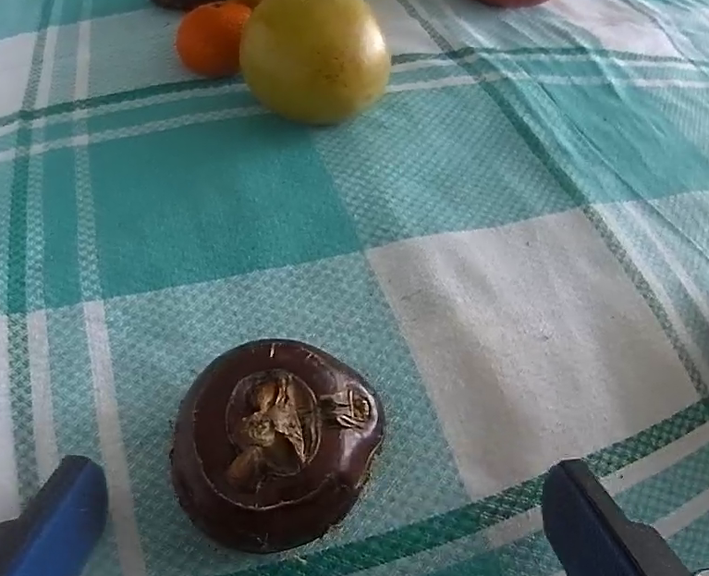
Compared with the point at (648,540), is the dark brown round fruit located at (278,444) farther from the camera? Reply YES or NO.
Answer:
YES.
Distance of the point at (588,288) from the lens, in centimeters? Answer in a sentence.
Answer:
Along the camera's viewing axis, the point at (588,288) is 16.4 centimeters out.
Range to the point at (465,152), in centimeters? Answer in a sentence.
Answer:
The distance between the lens and the point at (465,152) is 19.8 centimeters.
Depth reading at the point at (405,280), in centimeters? Answer in a sentence.
Answer:
The z-distance from the camera to the point at (405,280) is 15.8 centimeters.
